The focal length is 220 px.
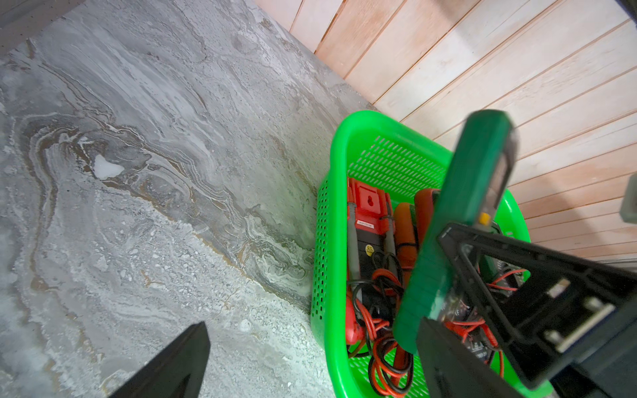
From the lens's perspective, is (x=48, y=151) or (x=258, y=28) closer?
(x=48, y=151)

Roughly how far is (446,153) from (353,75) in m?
0.205

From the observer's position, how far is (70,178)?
17.7 cm

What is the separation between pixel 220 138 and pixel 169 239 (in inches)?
4.43

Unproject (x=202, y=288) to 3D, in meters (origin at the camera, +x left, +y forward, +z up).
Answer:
(0.100, 0.202, -0.072)

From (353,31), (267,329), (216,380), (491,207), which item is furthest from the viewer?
(353,31)

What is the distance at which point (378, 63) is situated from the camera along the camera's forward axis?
0.365 meters

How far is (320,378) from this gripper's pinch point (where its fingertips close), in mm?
183

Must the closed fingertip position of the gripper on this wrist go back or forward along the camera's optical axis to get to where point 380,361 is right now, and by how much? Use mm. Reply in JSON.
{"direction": "forward", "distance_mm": 85}

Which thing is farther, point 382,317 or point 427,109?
point 427,109

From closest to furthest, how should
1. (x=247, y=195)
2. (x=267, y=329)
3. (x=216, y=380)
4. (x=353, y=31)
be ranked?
(x=216, y=380) → (x=267, y=329) → (x=247, y=195) → (x=353, y=31)

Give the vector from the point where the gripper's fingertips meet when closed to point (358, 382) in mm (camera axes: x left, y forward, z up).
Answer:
(-38, 88, -88)

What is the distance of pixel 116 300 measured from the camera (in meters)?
0.172

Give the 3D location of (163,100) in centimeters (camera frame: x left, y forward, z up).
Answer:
(15.3, 22.8, 9.8)

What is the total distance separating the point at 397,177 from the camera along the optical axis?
307 mm

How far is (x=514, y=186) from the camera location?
1.602ft

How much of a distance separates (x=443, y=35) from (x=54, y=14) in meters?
0.439

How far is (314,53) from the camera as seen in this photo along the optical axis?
1.241ft

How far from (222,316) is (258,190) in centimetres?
12.3

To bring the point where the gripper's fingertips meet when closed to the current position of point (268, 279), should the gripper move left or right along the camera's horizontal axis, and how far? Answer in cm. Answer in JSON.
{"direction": "left", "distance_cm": 4.6}

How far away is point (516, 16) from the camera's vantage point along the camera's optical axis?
282 millimetres

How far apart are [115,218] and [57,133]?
0.256 feet

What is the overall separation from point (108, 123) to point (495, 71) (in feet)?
1.608

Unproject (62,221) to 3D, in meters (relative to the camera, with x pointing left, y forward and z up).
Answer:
(0.190, 0.169, -0.012)

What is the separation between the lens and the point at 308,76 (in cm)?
34.4

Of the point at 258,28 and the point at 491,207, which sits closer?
the point at 491,207

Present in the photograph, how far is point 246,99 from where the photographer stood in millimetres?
278
